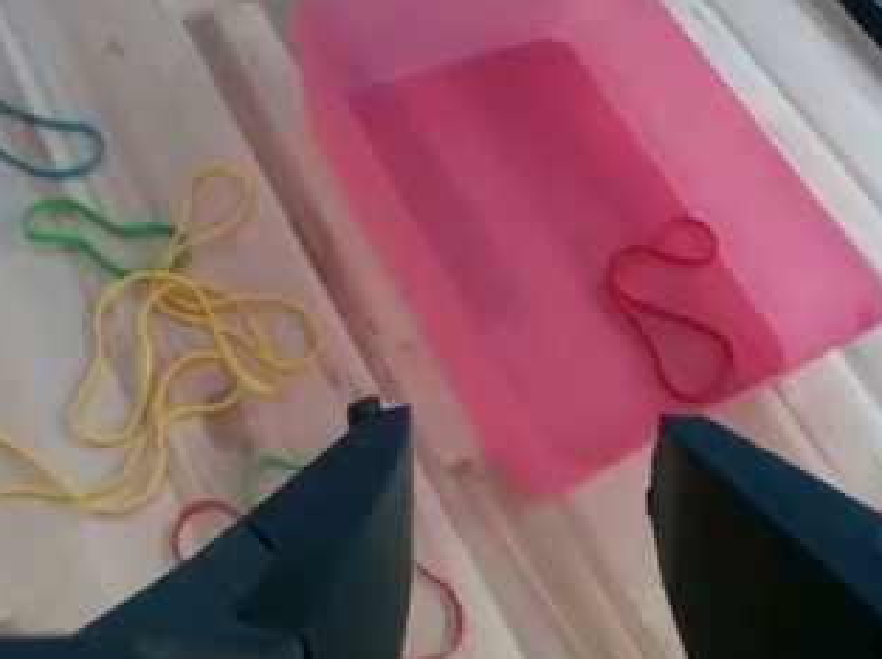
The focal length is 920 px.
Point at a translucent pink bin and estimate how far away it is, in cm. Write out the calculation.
Position in the image: (531, 122)
Edges: (390, 271), (726, 89)
Span in the image = √((726 - 390)² + (271 - 89)²) = 382 px
Physical span ≈ 19.0 cm
Distance = focal length · physical span / span in the image = 920 · 19.0 / 382 = 45.8 cm
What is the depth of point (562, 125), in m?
0.497
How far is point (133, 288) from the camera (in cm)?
40.0
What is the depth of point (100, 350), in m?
0.383
